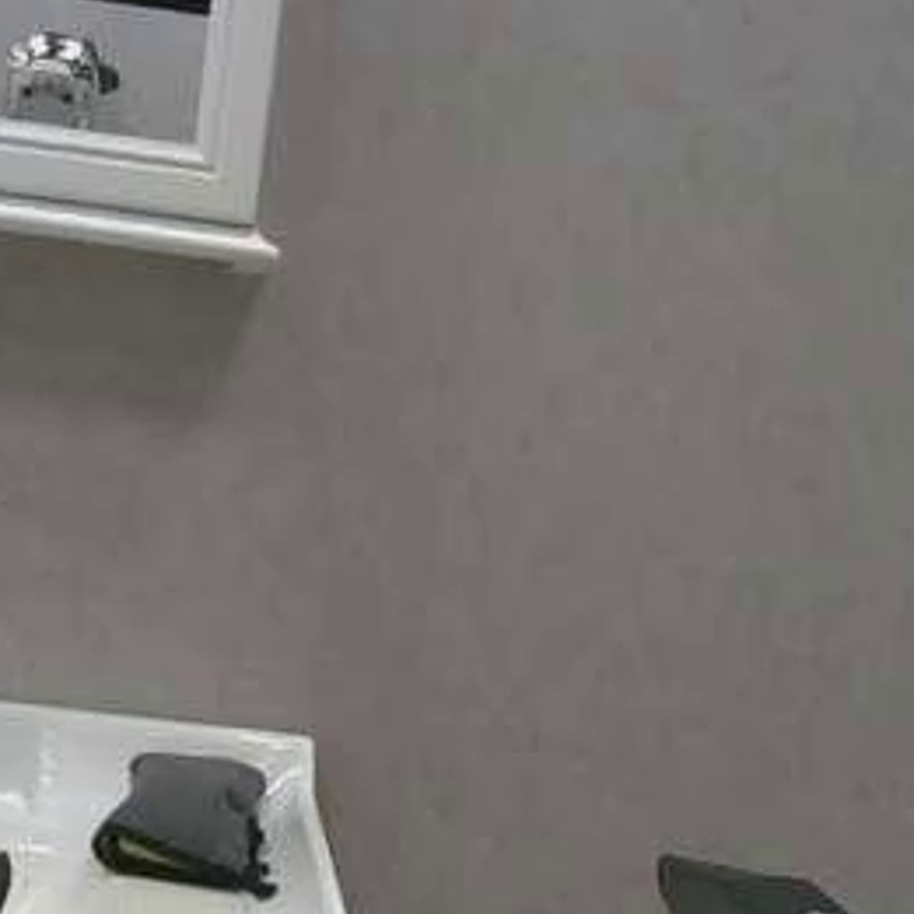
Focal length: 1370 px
**Question:** How much jaw opening does the dark folded towel require? No need to be exact.
**Answer:** I'd say 0.11 m.

